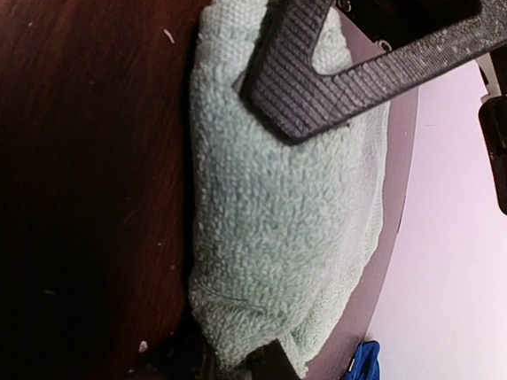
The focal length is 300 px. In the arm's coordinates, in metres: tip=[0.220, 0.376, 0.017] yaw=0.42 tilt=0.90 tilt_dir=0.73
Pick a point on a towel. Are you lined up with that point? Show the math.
Towel: at (289, 221)
Where the gripper would land if lowered vertically: (214, 317)
Offset right in the image ≈ -0.006 m, ignoring height (the point only appears right of the landing spot because of the viewpoint)
Offset up in the image ≈ 0.045 m
Image right, in the arm's axes = (cos(yaw), sin(yaw)) = (cos(0.42), sin(0.42)) = (0.913, 0.408)
Image up, in the arm's axes = (-sin(yaw), cos(yaw)) = (-0.408, 0.913)
Move = offset right × image right + offset up × image up = -0.006 × (0.913, 0.408) + 0.045 × (-0.408, 0.913) = (-0.024, 0.039) m
Target = tip + move = (0.220, 0.376) + (-0.024, 0.039) = (0.196, 0.415) m
Length of the move = √((-0.024)² + 0.039²) = 0.046 m
Lined up (within 0.02 m)? 0.046 ≥ 0.02, so no
